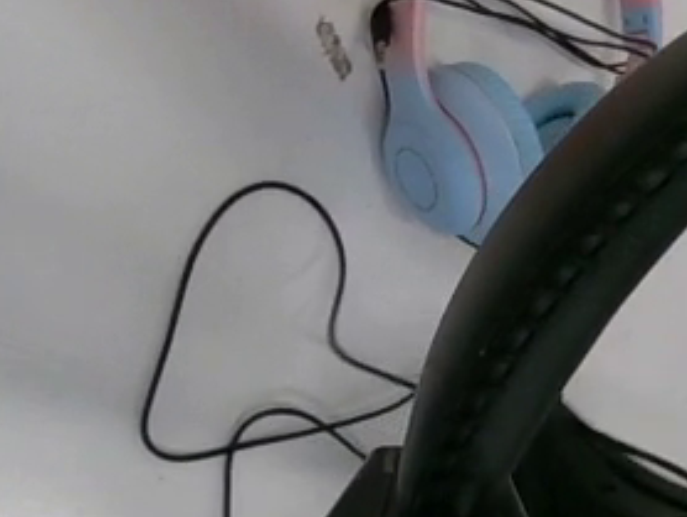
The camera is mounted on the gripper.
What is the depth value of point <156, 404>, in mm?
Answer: Around 474 millimetres.
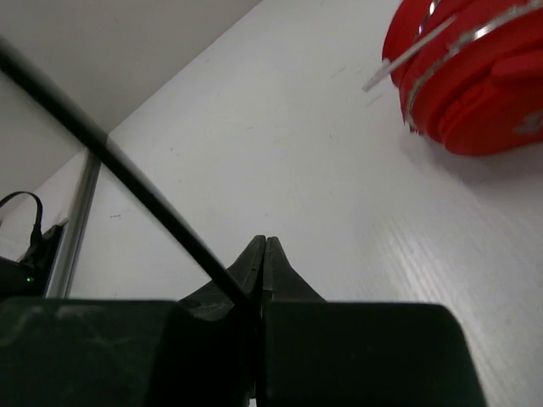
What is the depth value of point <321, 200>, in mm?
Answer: Around 236 millimetres.
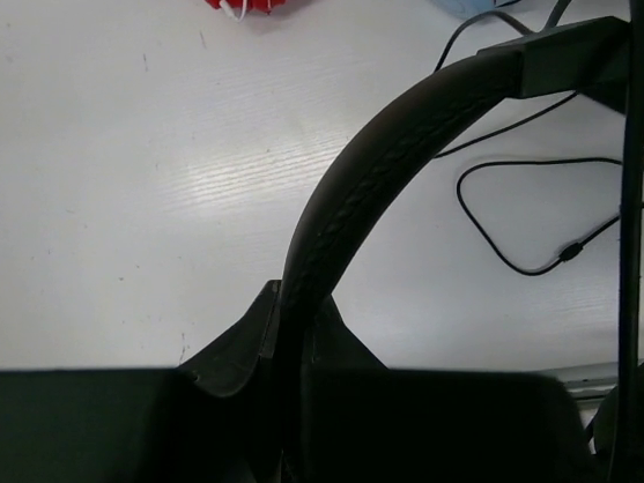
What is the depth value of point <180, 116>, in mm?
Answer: Around 453 millimetres.
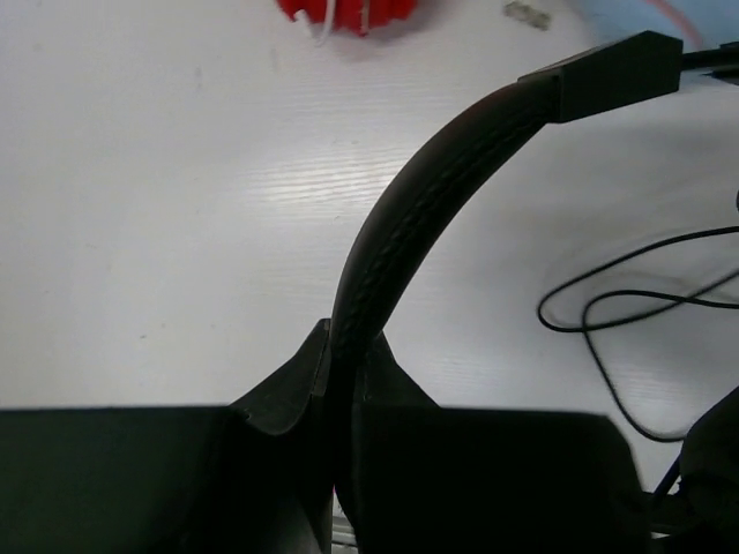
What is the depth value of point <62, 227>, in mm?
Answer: Around 405 millimetres.
